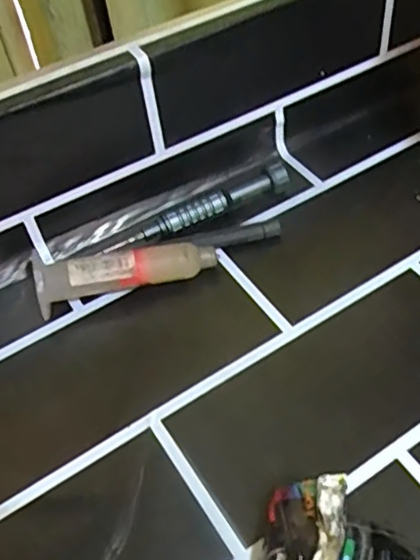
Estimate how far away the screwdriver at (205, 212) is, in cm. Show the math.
Edge pixels: (100, 253), (286, 169)
Physical span across the line of sight ≈ 11.0 cm
Apparent span = √((286 − 100)² + (253 − 169)²) = 204 px
Focal length ≈ 620 px
Depth = focal length × physical span ÷ apparent span = 620 × 11.0 ÷ 204 = 33.4 cm
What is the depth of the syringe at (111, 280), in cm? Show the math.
Edge pixels: (33, 277), (217, 264)
Physical span across the line of sight ≈ 9.1 cm
Apparent span = √((217 − 33)² + (277 − 264)²) = 184 px
Depth = focal length × physical span ÷ apparent span = 620 × 9.1 ÷ 184 = 30.7 cm
